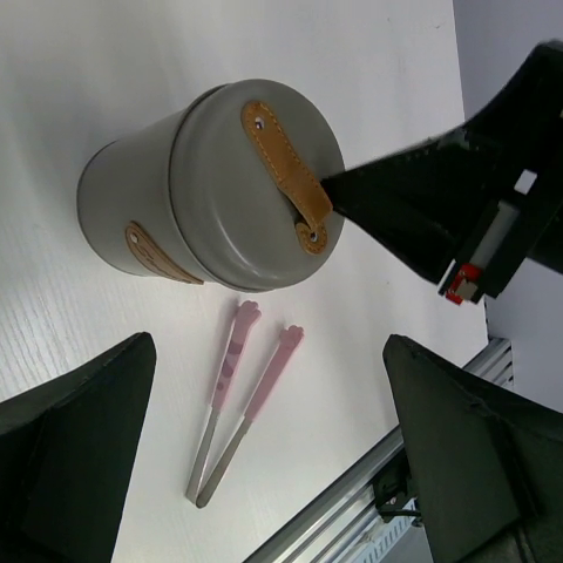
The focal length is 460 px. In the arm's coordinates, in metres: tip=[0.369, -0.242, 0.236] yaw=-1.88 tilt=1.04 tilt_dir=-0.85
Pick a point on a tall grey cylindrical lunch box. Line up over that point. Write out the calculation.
Tall grey cylindrical lunch box: at (137, 216)
Going straight down, the gripper lands at: (62, 303)
Error right in the image ≈ 0.010 m
Error up in the image ≈ 0.052 m
Image right, in the arm's axes = (cos(yaw), sin(yaw)) = (cos(-1.88), sin(-1.88)) = (-0.304, -0.953)
Image up, in the arm's axes = (-sin(yaw), cos(yaw)) = (0.953, -0.304)
Move = error right × image right + error up × image up = 0.010 × (-0.304, -0.953) + 0.052 × (0.953, -0.304) = (0.047, -0.025) m
Target = tip + move = (0.369, -0.242) + (0.047, -0.025) = (0.416, -0.267) m
Length of the move = √(0.047² + (-0.025)²) = 0.053 m
Already lined up (within 0.02 m)? 0.053 ≥ 0.02, so no
